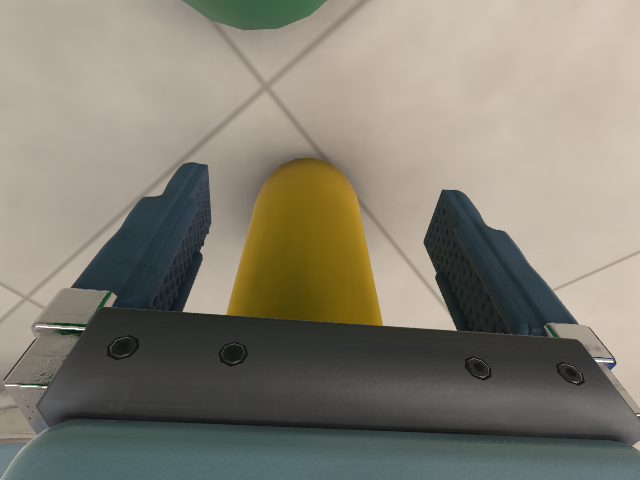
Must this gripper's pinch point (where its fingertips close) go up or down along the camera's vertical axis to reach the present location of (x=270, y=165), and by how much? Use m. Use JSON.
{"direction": "up", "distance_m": 0.040}

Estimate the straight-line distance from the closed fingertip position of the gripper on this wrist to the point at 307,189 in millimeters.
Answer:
61

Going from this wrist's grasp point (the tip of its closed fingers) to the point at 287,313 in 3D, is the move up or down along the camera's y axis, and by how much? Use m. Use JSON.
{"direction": "down", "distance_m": 0.042}

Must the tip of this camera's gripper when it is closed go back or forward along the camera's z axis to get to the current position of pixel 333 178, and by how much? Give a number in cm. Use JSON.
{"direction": "forward", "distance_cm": 7.9}

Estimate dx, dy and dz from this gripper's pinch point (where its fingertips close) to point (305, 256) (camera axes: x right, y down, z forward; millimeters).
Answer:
(-8, 22, 7)

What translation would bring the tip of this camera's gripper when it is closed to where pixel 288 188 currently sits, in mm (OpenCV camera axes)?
(-21, -16, 62)

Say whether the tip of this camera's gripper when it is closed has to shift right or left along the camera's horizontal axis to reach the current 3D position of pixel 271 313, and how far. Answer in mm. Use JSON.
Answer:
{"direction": "left", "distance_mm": 20}

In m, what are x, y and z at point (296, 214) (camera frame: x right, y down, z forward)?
(-0.012, -0.013, 0.189)

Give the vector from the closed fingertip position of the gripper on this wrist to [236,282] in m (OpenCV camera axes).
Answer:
(-0.043, 0.035, 0.023)

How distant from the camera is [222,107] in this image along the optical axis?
0.772 feet

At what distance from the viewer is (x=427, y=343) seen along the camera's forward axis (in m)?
0.067

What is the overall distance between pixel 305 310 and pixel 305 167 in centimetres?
12.7

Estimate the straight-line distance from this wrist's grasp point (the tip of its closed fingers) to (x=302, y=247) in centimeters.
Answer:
2.4

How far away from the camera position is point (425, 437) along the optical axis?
0.176ft

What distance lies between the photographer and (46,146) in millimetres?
249

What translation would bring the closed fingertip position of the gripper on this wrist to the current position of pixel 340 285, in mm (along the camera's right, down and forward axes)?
(7, 33, -4)

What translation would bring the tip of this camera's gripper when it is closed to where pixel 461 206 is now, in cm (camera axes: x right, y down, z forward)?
(5.3, 0.2, -1.5)

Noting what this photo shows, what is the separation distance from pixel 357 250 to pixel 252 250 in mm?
53

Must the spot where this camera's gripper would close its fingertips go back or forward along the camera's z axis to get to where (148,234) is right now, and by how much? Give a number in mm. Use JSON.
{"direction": "back", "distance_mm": 54}

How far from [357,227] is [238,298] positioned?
8.2 centimetres
